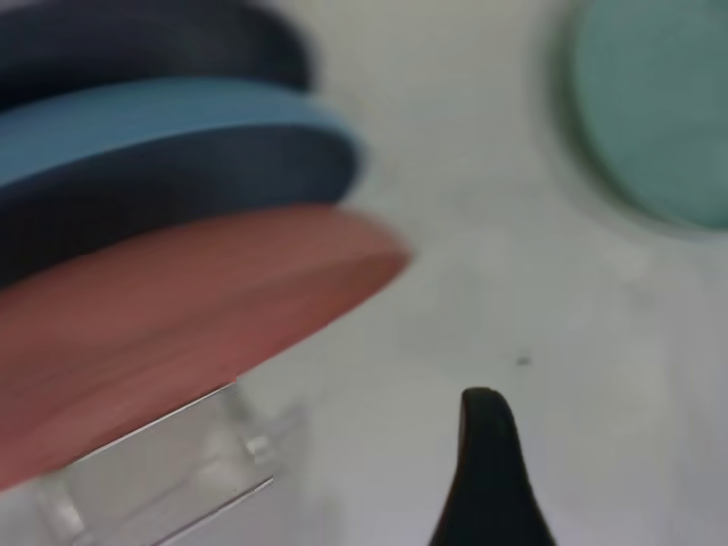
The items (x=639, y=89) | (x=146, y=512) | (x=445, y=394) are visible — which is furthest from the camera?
(x=639, y=89)

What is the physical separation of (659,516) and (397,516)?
159 millimetres

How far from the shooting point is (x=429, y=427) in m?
0.37

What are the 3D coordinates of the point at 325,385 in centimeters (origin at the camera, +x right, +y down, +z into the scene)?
(-2.3, 5.3, 35.2)

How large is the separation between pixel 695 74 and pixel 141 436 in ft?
1.37

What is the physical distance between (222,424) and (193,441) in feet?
0.05

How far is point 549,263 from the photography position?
41.2 cm

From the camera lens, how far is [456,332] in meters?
0.38

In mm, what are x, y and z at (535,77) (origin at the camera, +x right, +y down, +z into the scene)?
(102, -127, 437)

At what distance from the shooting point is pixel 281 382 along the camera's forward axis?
1.133 ft

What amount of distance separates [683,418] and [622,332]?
0.06m

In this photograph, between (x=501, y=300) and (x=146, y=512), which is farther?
(x=501, y=300)

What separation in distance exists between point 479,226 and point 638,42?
0.18 metres

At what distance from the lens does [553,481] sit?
383 mm

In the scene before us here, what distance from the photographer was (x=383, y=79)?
402mm

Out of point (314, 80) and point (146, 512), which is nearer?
point (146, 512)

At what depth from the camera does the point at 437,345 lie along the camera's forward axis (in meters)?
0.38

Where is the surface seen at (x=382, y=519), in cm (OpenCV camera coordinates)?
(0.5, 11.8, 34.8)

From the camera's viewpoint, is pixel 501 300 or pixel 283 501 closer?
pixel 283 501

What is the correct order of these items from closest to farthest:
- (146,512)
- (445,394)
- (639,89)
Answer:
(146,512) → (445,394) → (639,89)

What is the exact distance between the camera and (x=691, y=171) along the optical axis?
0.46m

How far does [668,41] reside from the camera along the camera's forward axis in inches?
18.65

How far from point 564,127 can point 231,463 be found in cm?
28.2
